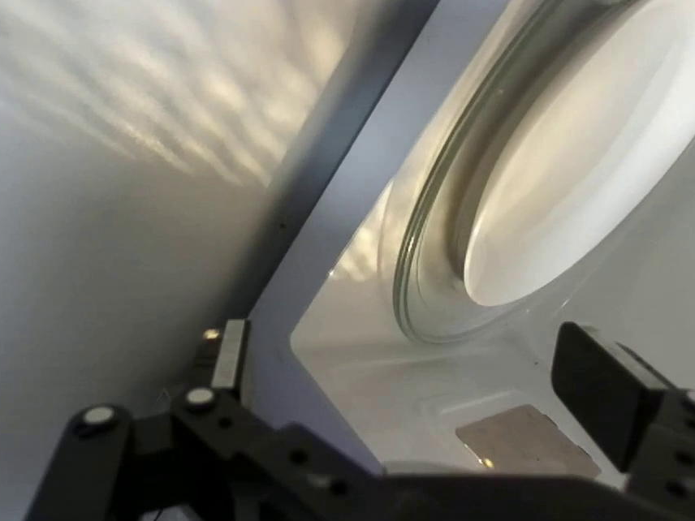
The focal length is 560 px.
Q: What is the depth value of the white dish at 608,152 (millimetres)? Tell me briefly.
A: 327 mm or so.
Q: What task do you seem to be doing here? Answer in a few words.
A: Putting a dish in, or taking it out of, a microwave
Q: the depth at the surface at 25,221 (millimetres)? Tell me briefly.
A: 182 mm.
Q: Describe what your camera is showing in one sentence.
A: A white dish sits on a round glass turntable inside what looks like an open microwave, with the black gripper's fingers at the bottom of the view.
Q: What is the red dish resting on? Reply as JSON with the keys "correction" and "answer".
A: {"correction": "The dish is white, not red.", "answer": "a round clear glass plate"}
